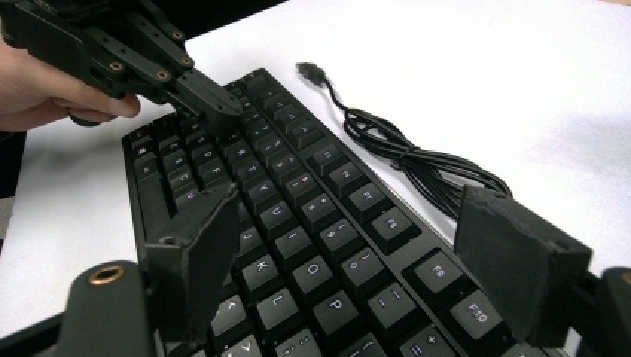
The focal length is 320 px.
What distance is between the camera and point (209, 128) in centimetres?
20.5

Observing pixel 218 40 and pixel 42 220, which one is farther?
pixel 218 40

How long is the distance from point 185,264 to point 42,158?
30.9 cm

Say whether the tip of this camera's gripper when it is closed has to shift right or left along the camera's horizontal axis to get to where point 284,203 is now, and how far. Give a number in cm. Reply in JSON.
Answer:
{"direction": "left", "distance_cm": 2.4}

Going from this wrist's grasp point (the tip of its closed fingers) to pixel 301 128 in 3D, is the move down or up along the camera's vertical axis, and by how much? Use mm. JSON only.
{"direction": "up", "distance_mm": 38}

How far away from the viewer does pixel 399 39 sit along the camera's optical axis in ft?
0.991

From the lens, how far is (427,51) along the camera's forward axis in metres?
0.278

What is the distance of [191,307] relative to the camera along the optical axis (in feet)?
0.203

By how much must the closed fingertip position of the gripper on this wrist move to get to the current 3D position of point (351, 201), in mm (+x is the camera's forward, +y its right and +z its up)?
(42, 9, -4)

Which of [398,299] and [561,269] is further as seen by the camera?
[398,299]

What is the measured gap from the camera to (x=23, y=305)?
0.588ft

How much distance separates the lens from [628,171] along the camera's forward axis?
0.162 m

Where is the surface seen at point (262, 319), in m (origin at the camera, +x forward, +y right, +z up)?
(0.127, -0.021, -0.055)

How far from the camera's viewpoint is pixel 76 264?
0.629 feet

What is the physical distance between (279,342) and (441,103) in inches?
7.35

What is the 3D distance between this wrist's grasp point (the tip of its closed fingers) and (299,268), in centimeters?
4.4

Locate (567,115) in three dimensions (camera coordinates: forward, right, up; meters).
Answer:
(0.197, 0.155, 0.039)

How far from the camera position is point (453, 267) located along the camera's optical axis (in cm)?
12.3

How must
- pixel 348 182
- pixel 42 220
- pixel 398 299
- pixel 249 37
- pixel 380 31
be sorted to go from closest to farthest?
pixel 398 299 < pixel 348 182 < pixel 42 220 < pixel 380 31 < pixel 249 37

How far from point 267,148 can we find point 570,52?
237 mm

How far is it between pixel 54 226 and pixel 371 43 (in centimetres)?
29.5

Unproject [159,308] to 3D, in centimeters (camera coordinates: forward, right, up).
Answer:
(6.0, -2.9, -2.4)

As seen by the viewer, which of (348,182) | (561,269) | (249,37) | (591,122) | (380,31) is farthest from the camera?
(249,37)

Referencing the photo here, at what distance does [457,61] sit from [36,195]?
1.134ft

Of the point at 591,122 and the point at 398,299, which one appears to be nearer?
the point at 398,299

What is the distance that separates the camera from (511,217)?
73 mm

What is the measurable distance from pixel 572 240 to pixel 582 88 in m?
0.207
